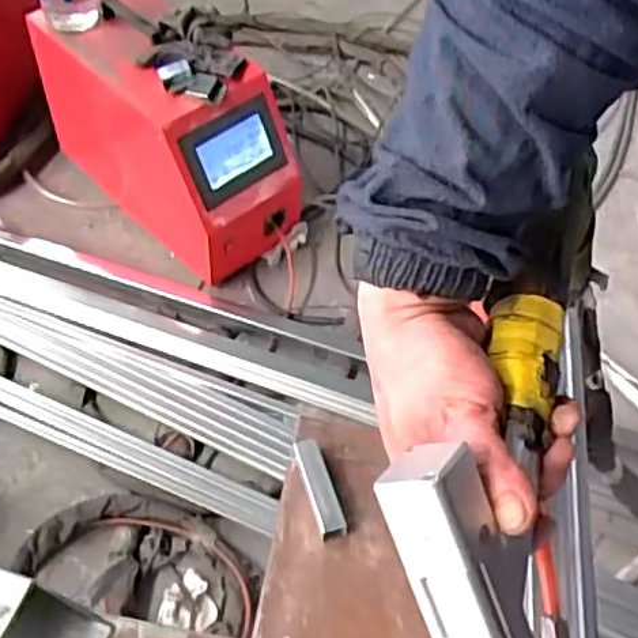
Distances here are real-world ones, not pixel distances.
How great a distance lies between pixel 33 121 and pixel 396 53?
92.6cm

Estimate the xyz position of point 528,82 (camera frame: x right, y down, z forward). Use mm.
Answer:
(96, -108, 363)

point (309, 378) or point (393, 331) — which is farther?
point (309, 378)

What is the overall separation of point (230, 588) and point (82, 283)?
693 millimetres

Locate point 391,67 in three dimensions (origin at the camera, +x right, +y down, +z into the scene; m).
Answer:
(0.184, -0.642, 2.026)

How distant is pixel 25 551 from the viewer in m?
1.288

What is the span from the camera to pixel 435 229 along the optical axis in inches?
15.12

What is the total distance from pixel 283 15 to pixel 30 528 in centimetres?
154.7

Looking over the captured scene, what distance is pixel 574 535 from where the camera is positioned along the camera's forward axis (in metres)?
0.492

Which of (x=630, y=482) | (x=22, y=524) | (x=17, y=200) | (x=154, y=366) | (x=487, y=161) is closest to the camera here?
(x=487, y=161)

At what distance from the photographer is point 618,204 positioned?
1.923 m

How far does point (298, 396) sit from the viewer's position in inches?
57.61

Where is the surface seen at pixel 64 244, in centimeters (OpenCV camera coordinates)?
(-53.5, -15.7, 166.2)

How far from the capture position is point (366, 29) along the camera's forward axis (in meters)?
2.177

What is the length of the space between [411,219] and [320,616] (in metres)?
0.357

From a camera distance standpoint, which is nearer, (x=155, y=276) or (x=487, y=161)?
(x=487, y=161)

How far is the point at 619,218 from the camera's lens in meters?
1.728

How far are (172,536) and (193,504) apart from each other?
0.063m

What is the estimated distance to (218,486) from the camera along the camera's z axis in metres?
1.353

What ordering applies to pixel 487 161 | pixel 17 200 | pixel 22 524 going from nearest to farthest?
pixel 487 161 → pixel 22 524 → pixel 17 200

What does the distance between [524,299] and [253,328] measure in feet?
3.670

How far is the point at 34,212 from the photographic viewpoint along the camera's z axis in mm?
1727

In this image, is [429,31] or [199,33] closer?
[429,31]
